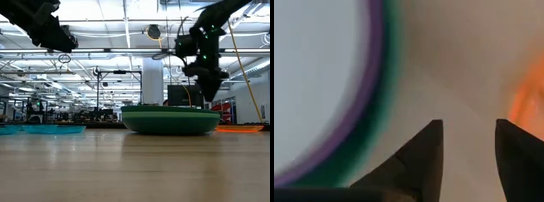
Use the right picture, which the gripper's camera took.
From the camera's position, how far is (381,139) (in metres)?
0.211

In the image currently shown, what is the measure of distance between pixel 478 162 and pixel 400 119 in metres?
0.070

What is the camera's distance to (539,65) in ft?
0.631

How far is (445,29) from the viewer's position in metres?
0.186

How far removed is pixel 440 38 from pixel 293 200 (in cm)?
16.4

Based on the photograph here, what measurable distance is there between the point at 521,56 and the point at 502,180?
0.400 ft

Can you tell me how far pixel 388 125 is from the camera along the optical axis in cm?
20.7

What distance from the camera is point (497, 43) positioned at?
7.42 inches

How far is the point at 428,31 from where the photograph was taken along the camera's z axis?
18.7 centimetres

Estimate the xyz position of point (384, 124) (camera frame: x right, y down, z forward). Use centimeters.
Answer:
(-1.7, 1.6, 20.7)

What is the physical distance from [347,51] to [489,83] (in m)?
0.099

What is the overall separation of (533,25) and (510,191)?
0.138 metres

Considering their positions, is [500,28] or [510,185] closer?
[510,185]

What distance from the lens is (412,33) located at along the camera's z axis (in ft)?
0.615

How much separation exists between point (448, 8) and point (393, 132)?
9.6 centimetres

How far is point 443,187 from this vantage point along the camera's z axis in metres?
0.223

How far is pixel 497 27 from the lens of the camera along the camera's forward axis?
7.30 inches

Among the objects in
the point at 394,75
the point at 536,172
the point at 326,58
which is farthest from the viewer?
the point at 394,75

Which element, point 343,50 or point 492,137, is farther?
point 492,137

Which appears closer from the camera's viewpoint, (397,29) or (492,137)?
(397,29)

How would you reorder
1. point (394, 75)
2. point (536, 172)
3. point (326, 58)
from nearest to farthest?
point (536, 172), point (326, 58), point (394, 75)

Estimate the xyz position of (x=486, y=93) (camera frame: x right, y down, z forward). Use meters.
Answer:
(0.057, -0.006, 0.199)

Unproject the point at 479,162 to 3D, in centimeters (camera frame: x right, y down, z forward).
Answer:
(5.5, 4.8, 21.7)
